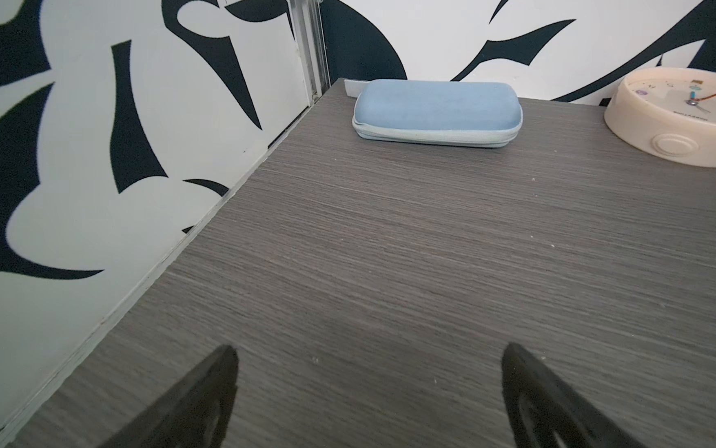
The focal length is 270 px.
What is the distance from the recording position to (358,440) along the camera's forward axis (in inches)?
5.59

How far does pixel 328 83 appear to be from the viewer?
1.520 ft

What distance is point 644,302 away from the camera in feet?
0.580

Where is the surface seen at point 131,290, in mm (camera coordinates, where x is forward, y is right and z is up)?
(272, -221, -60)

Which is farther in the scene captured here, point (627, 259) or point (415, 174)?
point (415, 174)

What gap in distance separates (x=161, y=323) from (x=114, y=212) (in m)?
0.122

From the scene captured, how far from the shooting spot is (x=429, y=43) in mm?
374

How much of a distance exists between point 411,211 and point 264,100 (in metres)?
0.273

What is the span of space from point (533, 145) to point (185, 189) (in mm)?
380

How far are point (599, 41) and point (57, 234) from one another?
563 mm

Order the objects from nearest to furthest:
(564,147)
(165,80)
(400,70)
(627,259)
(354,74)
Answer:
(627,259) → (165,80) → (564,147) → (400,70) → (354,74)

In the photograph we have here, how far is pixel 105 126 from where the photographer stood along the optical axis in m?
0.220

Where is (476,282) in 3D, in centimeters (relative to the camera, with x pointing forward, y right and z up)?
(19.2, 8.3, -3.8)

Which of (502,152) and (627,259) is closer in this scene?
(627,259)

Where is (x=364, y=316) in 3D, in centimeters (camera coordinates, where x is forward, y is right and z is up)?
(18.2, 0.4, -5.6)

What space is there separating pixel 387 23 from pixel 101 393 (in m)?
0.459

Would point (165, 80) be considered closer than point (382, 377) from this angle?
No

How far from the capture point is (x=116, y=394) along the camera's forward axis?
0.164 metres

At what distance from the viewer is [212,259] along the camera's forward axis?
0.727 ft

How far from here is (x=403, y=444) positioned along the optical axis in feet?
0.459

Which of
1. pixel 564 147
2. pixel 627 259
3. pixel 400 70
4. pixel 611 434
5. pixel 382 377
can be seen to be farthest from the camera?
pixel 400 70

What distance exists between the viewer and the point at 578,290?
0.184 metres

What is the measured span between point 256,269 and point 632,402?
0.776ft
